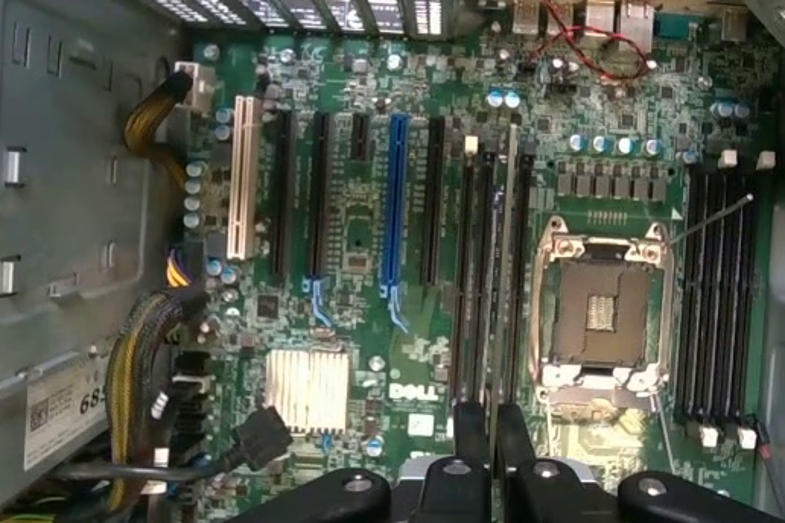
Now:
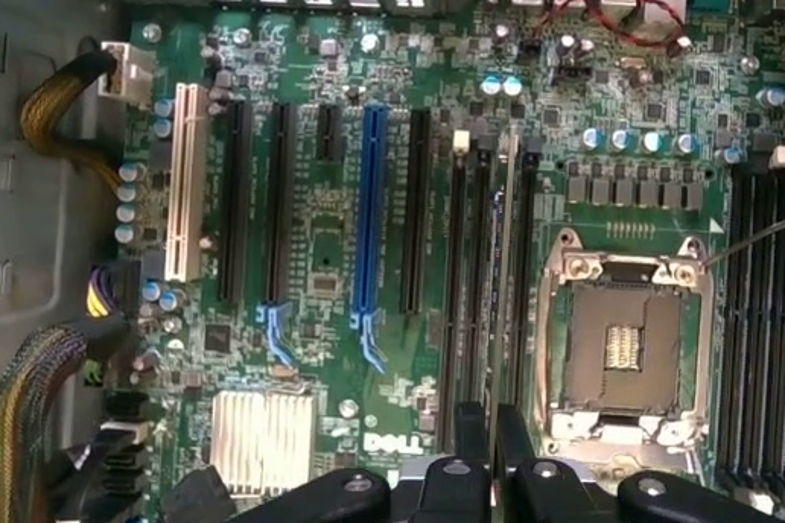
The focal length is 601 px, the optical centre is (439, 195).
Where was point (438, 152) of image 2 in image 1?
[451, 153]
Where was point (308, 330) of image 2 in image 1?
[343, 299]
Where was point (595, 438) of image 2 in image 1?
[578, 385]
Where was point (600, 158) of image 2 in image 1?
[583, 159]
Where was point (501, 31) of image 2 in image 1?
[503, 54]
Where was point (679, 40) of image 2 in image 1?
[648, 62]
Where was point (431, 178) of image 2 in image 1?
[445, 175]
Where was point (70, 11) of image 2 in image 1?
[151, 37]
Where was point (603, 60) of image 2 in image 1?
[586, 78]
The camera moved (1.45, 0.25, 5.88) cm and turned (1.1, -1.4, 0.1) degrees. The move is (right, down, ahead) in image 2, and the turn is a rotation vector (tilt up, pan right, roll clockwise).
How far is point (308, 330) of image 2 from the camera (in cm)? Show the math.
In image 1: (343, 299)
Lens distortion: small
Corrected for the turn = (343, 299) rotated by (-1.1, 1.4, -0.1) degrees = (358, 311)
Parallax in x = 358 - 308 = 50 px
Pixels from centre = 358 - 439 = -81 px
Depth = (focal length · move right - pixels from centre · move ahead) / parallax = (601 · 1.45 - (-81) · 5.88) / 50 = (871.45 - (-476.28)) / 50 = 1347.73 / 50 = 27.0 cm
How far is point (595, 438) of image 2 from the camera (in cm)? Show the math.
In image 1: (578, 385)
Lens distortion: small
Corrected for the turn = (578, 385) rotated by (-1.1, 1.4, -0.1) degrees = (595, 399)
Parallax in y = 399 - 438 = -39 px
Pixels from centre = 399 - 195 = 204 px
Depth = (focal length · move down - pixels from centre · move ahead) / parallax = (601 · 0.25 - 204 · 5.88) / (-39) = (150.25 - 1199.52) / (-39) = -1049.27 / (-39) = 26.9 cm
